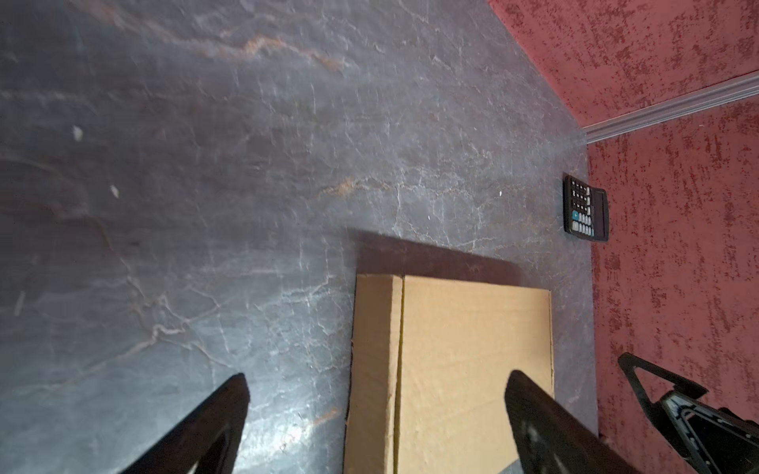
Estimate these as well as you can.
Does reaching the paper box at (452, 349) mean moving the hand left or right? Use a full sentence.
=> In the photo, the paper box at (452, 349) is found to the right of the gripper.
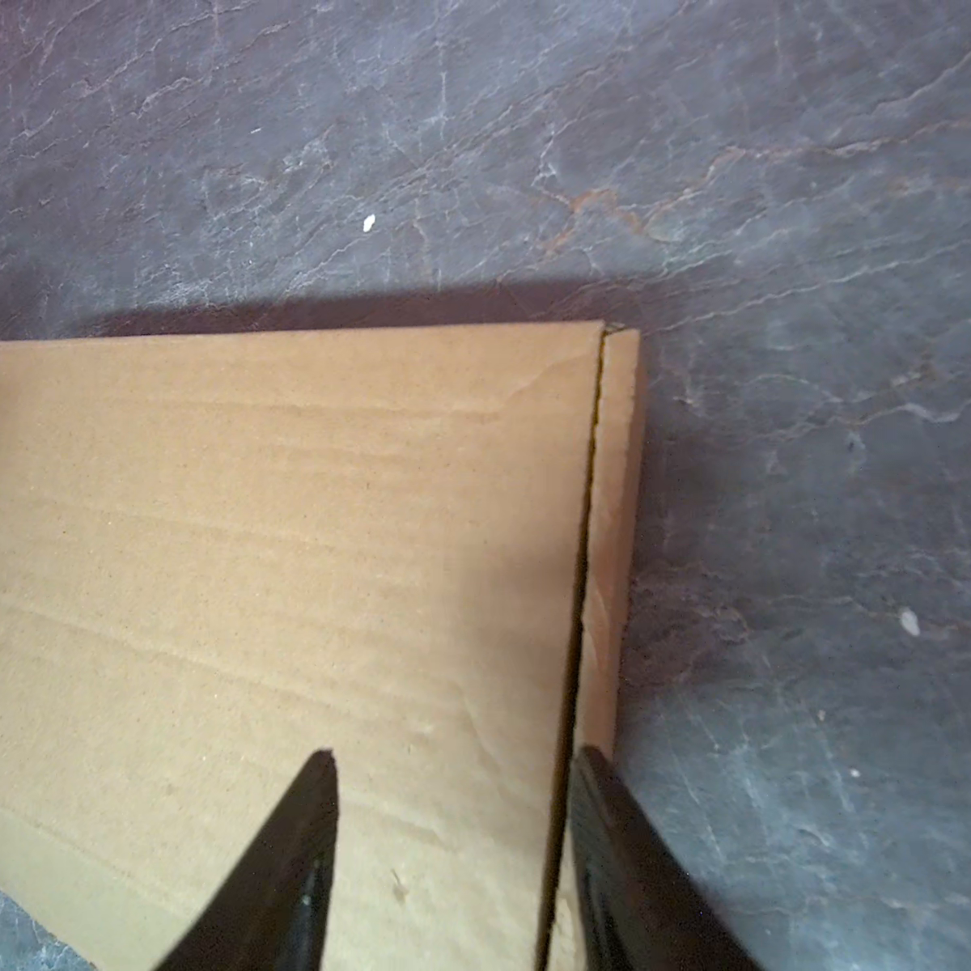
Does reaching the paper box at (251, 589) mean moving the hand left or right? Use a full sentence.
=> In the photo, the paper box at (251, 589) is found to the left of the gripper.
